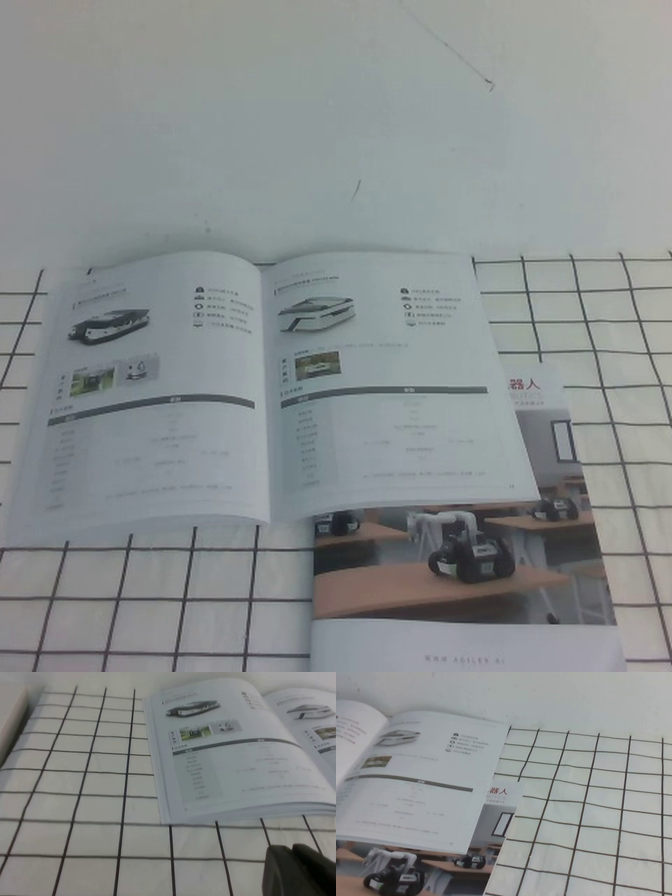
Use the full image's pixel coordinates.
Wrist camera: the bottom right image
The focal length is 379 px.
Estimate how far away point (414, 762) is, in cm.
53.3
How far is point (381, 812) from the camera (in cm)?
46.0
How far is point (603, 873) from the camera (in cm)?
40.6
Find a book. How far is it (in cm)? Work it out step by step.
Pixel: (418, 777)
Endpoints: (350, 771), (488, 788)
Span in the image = sqrt((488 - 350)^2 + (788 - 771)^2) = 139 px
True span ≈ 19.6 cm
Distance = focal length * true span / span in the image = 379 * 19.6 / 139 = 53.4 cm
